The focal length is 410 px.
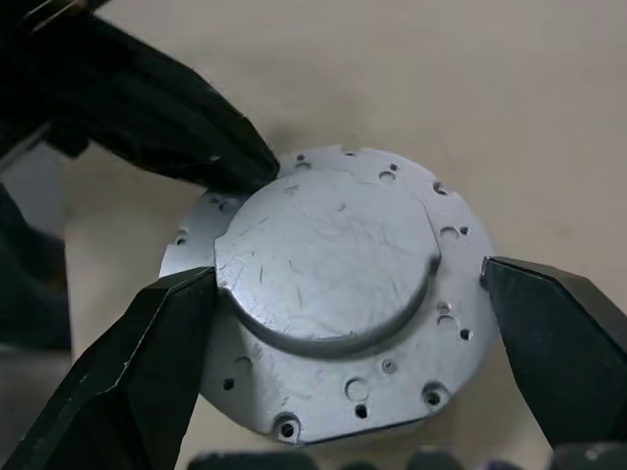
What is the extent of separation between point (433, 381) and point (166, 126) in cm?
8.9

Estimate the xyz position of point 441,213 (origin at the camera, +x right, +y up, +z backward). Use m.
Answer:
(0.034, 0.006, -0.109)

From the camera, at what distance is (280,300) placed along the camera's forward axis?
0.301ft

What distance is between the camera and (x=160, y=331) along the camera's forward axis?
68mm

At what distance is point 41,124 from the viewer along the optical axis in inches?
4.45

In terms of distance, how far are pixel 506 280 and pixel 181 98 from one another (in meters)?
0.09

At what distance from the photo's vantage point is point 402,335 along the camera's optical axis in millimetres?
91

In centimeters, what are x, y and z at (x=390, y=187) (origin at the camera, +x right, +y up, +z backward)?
(2.1, 1.3, -10.9)

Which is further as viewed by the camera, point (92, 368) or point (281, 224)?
point (281, 224)

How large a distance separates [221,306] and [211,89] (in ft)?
0.19

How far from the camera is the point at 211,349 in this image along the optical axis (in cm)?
9.3

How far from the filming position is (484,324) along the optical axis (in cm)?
9.4

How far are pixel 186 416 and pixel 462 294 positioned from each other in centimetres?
6.7

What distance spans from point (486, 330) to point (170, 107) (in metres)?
0.09

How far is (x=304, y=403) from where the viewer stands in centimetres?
8.3

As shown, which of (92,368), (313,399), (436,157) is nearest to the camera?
(92,368)

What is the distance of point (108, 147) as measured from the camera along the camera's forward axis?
117mm

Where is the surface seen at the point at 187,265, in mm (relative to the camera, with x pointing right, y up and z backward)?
(-33, -8, -104)

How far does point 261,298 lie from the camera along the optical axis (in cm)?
9.2

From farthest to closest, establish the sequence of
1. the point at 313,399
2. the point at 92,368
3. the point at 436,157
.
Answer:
the point at 436,157
the point at 313,399
the point at 92,368

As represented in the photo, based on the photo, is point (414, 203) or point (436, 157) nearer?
point (414, 203)

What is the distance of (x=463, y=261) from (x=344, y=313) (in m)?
0.04
